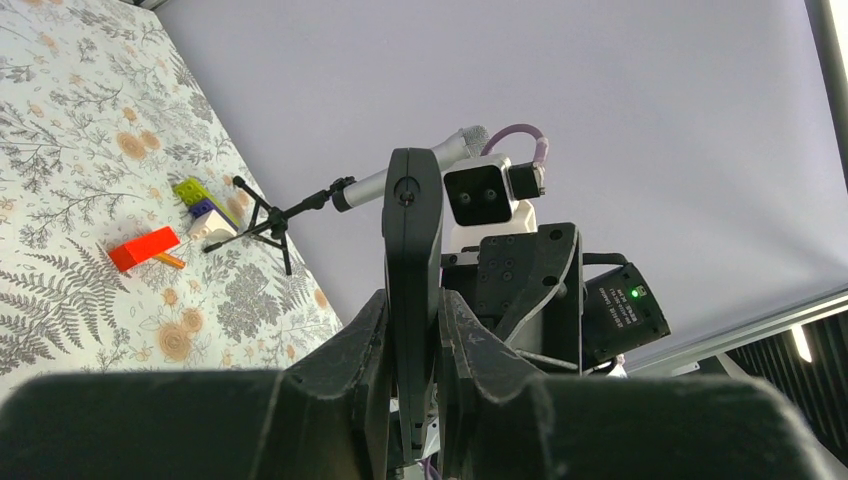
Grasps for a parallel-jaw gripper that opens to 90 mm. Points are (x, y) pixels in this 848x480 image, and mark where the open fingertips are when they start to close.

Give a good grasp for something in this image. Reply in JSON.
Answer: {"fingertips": [[130, 232], [154, 266]]}

